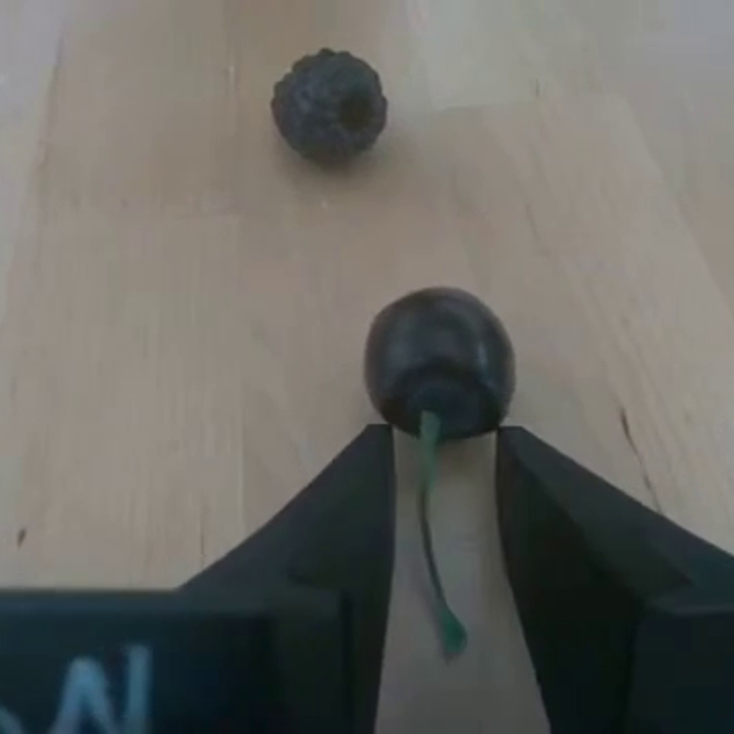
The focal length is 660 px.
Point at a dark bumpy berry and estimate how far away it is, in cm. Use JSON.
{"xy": [329, 100], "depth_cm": 13.2}
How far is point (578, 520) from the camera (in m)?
0.072
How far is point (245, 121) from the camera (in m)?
0.150
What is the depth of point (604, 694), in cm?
6.5
